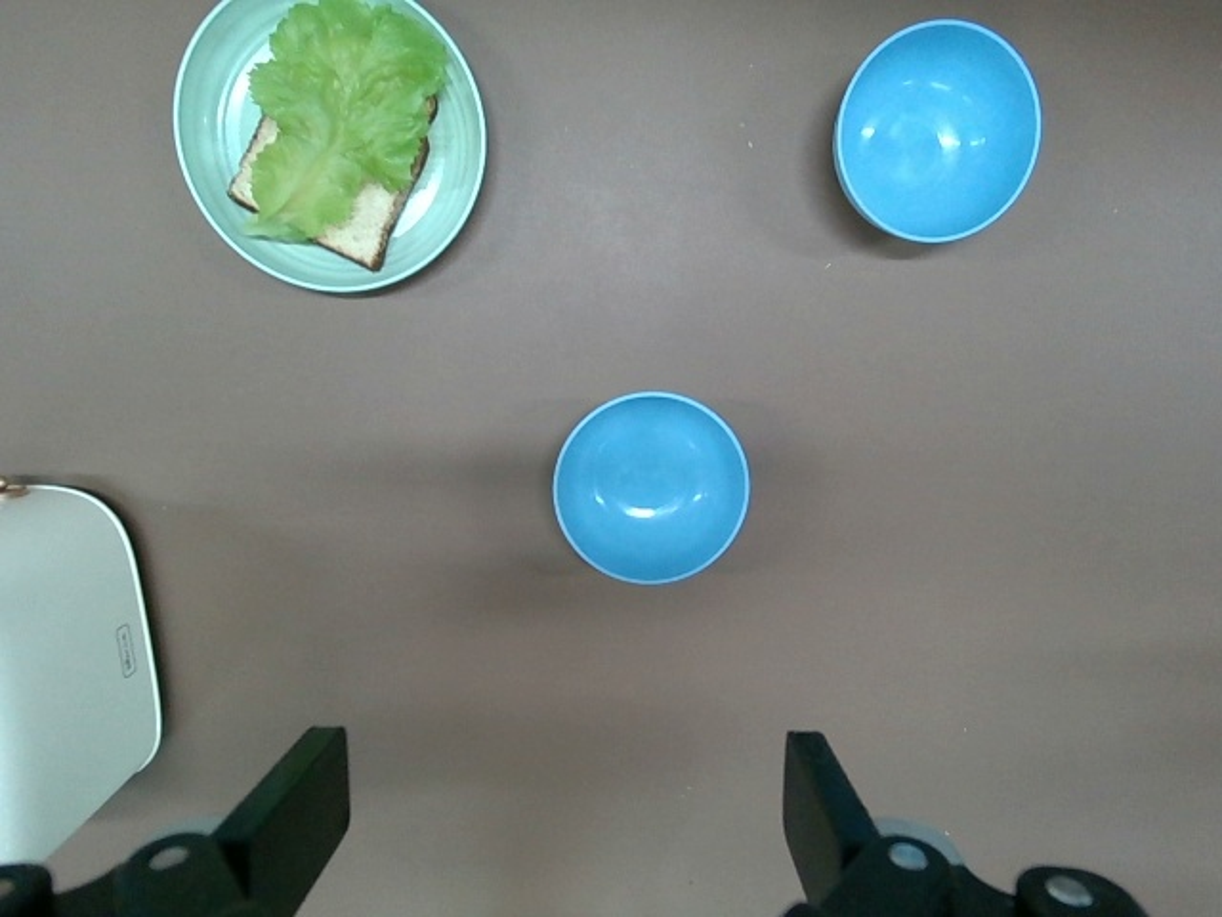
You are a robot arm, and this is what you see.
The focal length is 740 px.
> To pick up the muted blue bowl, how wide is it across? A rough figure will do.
14 cm.
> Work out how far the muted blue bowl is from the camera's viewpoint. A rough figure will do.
54 cm.
